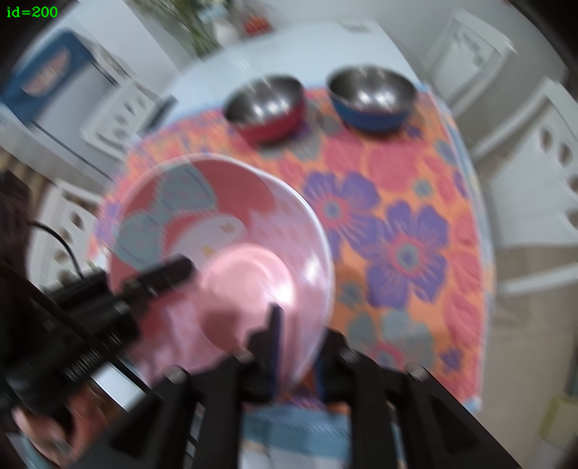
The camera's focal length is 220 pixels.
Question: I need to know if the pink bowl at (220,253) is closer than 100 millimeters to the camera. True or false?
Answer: false

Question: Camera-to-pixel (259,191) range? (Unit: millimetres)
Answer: approx. 120 millimeters

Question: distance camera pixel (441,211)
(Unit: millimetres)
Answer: approx. 200 millimeters

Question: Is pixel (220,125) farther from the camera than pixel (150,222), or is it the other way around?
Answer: pixel (220,125)

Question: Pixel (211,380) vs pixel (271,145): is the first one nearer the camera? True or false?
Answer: true

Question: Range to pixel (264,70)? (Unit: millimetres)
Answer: approx. 397 millimeters

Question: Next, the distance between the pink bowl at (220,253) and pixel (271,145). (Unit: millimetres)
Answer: approx. 203 millimeters

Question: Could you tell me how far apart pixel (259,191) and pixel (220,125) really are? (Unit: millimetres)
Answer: approx. 327 millimeters

